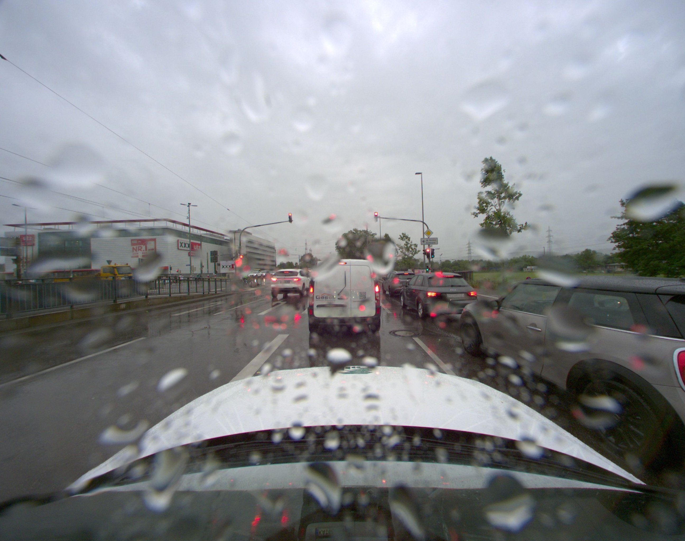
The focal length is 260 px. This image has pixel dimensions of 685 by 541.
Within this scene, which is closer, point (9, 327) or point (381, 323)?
point (381, 323)

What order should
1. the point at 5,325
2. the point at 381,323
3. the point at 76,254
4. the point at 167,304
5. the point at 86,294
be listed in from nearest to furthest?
1. the point at 381,323
2. the point at 5,325
3. the point at 86,294
4. the point at 167,304
5. the point at 76,254

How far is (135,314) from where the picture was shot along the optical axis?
9.44 metres

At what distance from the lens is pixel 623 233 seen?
29.8 m

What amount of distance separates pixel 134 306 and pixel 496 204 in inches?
776

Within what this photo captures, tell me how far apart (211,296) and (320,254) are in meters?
11.7

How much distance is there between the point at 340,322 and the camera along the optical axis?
5798 mm

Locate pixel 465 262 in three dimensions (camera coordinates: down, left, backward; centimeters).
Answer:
(-51, -1024, -2214)

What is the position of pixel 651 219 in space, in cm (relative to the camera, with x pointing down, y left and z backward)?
(-564, -3491, -2941)

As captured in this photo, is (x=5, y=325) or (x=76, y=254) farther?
(x=76, y=254)

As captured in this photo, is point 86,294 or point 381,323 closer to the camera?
point 381,323

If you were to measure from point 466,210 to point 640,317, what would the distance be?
21898mm

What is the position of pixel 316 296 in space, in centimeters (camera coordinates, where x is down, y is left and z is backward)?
(63, 71, -593)

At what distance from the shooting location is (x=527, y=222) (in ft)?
49.7

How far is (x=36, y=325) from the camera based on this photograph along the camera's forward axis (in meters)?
6.81

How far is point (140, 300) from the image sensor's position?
33.8 ft

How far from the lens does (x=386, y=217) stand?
76.8ft

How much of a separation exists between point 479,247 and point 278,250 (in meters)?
16.8

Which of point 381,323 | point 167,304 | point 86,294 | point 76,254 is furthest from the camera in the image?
point 76,254

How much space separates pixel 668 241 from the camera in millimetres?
28376

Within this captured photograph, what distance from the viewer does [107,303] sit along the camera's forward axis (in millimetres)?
9053

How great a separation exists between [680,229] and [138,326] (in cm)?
4808

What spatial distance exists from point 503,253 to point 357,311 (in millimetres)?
14560
